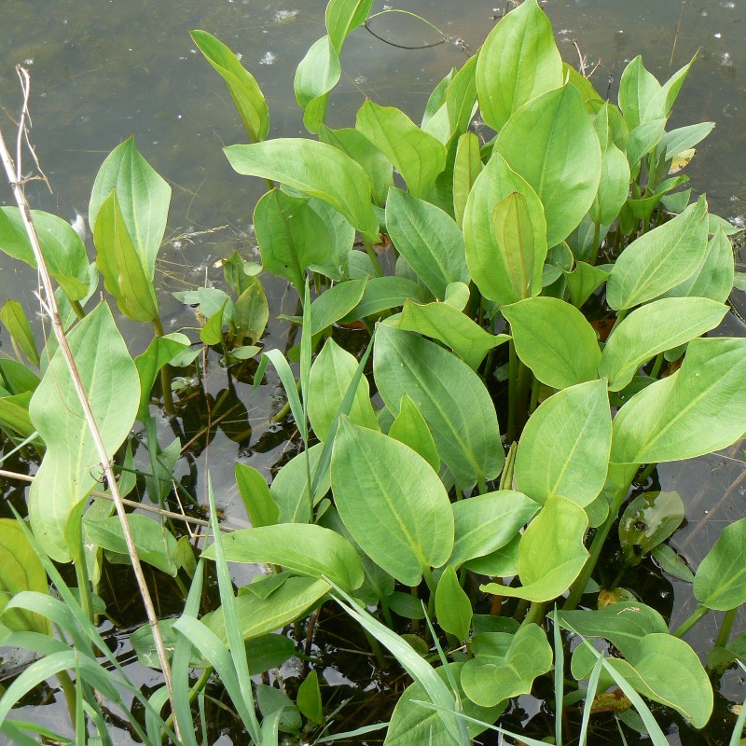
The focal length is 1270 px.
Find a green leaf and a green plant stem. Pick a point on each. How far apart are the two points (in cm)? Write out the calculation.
Green leaf: at (73, 429), depth ~ 85.8 cm
Green plant stem: at (601, 538), depth ~ 92.8 cm
Gap across the image ~ 37.6 cm
Depth gap = 92.8 - 85.8 = 7.0 cm
Distance = sqrt(gap across the image**2 + depth gap**2) = sqrt(37.6**2 + 7.0**2) = 38.2 cm
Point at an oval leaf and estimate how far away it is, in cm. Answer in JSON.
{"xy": [442, 402], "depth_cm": 93.0}
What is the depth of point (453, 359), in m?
0.930
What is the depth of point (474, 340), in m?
0.944
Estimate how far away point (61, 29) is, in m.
1.465
